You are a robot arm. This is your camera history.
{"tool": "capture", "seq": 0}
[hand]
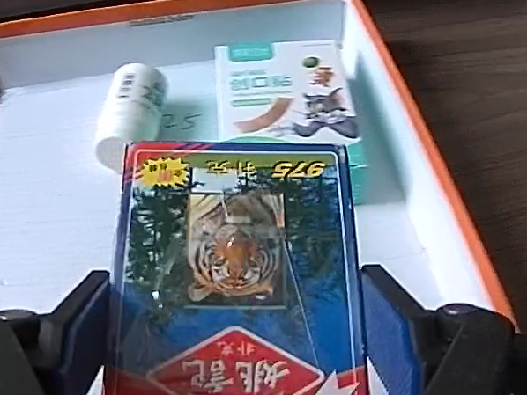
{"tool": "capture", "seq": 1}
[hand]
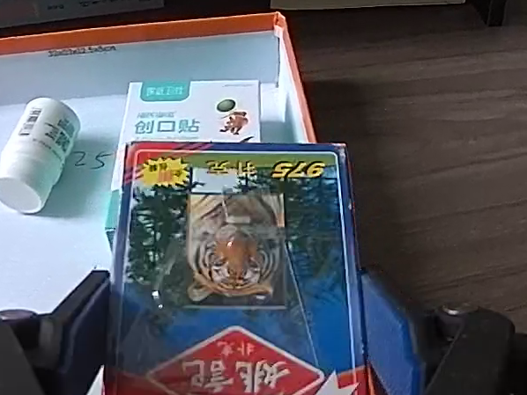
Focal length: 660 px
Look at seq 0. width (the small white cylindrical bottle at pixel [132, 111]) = 32 millimeters
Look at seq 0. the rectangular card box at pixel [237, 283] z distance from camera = 132 millimeters
